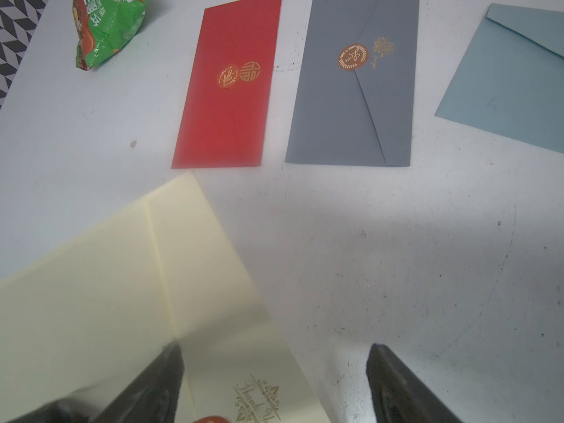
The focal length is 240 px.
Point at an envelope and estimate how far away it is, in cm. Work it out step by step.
Pixel: (353, 112)
Edge pixels: (299, 78), (414, 84)
Size in the image = √((414 - 299)² + (84 - 78)²) = 115 px
True size ≈ 10.7 cm
Distance from the camera = focal length · true size / size in the image = 240 · 10.7 / 115 = 22.3 cm
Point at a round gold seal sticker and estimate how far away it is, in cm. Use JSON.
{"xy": [353, 57], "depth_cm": 23.9}
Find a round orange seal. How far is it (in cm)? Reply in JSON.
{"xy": [228, 77], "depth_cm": 28.5}
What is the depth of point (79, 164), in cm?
32.7
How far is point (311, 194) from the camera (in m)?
0.218
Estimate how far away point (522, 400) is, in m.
0.145
